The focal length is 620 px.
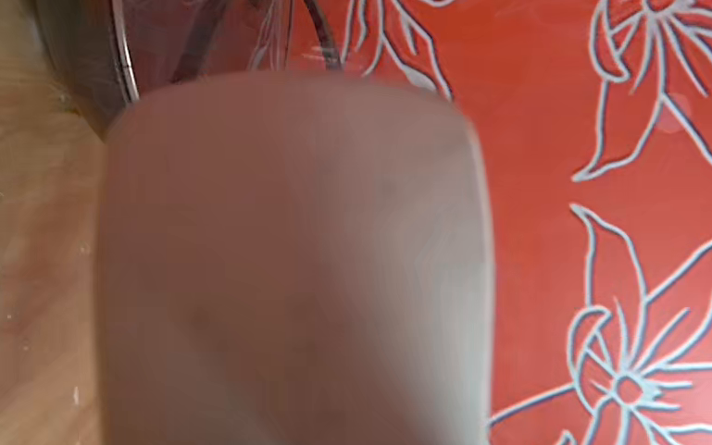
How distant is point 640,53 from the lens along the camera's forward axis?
2.183ft

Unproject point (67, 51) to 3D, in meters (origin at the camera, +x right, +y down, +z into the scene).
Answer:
(-0.153, -0.085, 0.307)

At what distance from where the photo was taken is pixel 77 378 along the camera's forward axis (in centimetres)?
44.0

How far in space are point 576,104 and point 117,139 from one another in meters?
0.68

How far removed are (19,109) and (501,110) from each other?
0.51m

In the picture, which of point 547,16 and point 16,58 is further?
point 547,16

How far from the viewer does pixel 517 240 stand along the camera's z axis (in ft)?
2.38

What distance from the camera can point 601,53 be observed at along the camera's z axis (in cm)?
67.2

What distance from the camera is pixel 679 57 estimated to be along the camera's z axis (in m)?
0.66

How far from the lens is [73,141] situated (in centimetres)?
39.7

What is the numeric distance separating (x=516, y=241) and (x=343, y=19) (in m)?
0.31

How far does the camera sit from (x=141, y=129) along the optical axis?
6.7cm

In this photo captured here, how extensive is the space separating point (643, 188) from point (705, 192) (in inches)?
2.26

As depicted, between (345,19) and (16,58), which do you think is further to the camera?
(345,19)

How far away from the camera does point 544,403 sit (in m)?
0.76

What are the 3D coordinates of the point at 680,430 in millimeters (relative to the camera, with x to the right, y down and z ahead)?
(337, 197, 733)

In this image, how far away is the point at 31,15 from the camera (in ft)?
1.11

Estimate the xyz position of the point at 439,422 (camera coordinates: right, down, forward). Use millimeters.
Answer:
(9, 20, 75)

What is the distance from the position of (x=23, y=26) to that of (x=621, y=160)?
0.59 metres

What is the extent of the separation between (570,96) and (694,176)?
142 millimetres
